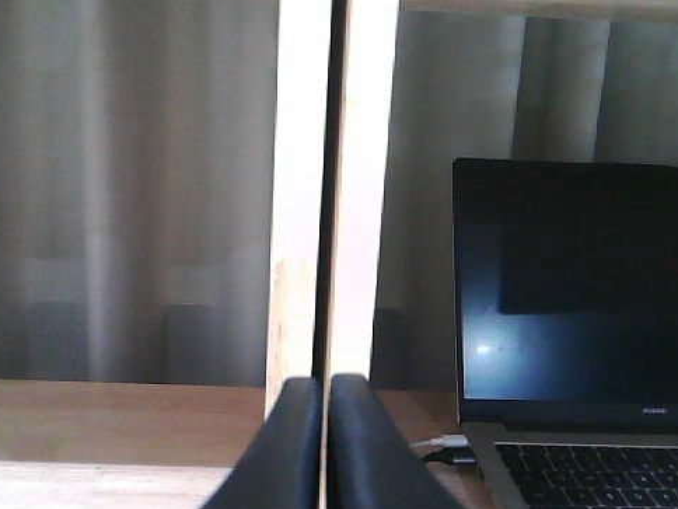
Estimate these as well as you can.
Measured from the camera, the surface at 257,358 is 68.4cm away.
The surface at 76,428 is at a depth of 49.8cm.
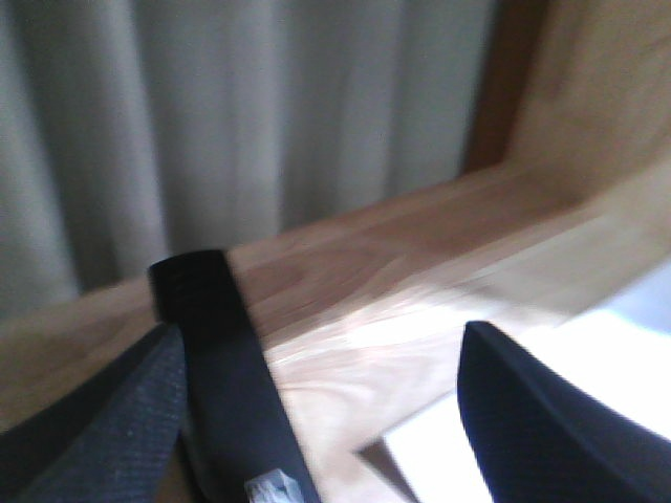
Measured from the camera, the surface at 564,227 is 42.4cm away.
The surface at 177,373 is at a depth of 11.5cm.
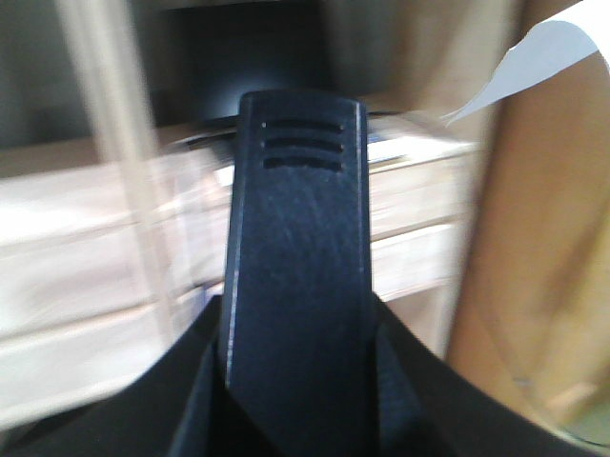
Measured from the camera, the surface at 225,423 is 9.5cm away.
The surface at 601,228 is at a depth of 79.8cm.
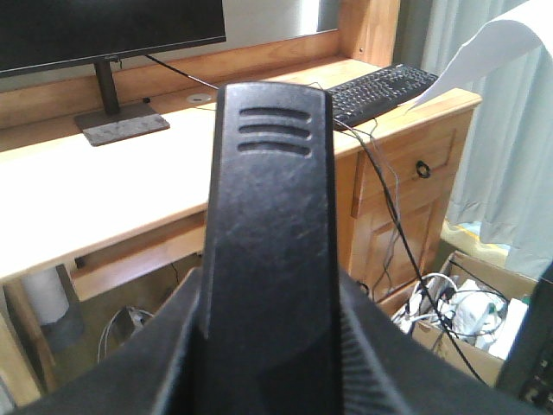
Measured from the camera, the surface at 435,137 is 108.3cm away.
The surface at 216,239 is at a depth of 9.7cm.
